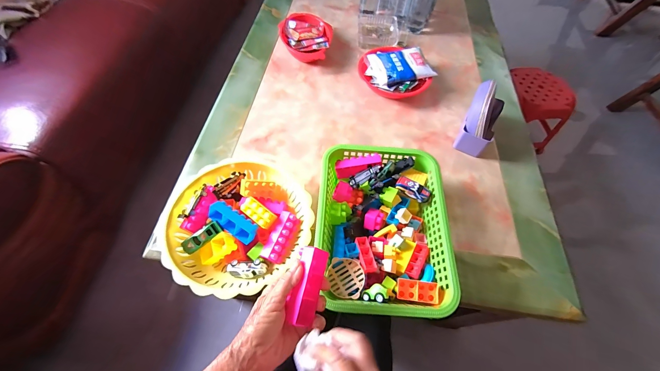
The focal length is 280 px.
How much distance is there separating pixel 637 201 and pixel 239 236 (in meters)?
1.704

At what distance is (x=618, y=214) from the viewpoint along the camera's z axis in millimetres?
1308

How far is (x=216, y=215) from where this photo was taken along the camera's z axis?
500 mm

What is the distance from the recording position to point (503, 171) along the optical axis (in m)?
0.628

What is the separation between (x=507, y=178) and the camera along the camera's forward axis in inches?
24.12

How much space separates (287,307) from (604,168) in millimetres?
1848

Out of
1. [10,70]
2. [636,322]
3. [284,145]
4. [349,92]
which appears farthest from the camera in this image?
[636,322]

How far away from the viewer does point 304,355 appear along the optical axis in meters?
0.288

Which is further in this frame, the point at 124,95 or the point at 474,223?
the point at 124,95

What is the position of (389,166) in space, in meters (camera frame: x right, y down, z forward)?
(0.112, -0.036, 0.525)

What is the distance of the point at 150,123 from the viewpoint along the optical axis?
1.019 metres

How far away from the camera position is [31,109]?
75.8cm

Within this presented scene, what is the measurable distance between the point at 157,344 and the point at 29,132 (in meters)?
0.975

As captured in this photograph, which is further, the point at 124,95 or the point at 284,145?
the point at 124,95

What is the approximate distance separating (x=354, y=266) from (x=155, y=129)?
3.194 feet

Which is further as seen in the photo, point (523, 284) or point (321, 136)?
point (321, 136)

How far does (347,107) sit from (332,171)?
24.2 centimetres

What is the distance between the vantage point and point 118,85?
2.840 feet

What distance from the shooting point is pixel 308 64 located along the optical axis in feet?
2.568

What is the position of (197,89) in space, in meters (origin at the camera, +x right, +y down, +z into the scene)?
(-0.560, -0.407, 1.184)

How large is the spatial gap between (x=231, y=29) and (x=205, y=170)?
1173mm

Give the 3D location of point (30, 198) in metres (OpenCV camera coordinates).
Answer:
(-0.737, 0.032, 0.687)

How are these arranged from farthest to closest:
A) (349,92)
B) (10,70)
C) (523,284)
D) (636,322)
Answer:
(636,322) > (10,70) > (349,92) > (523,284)
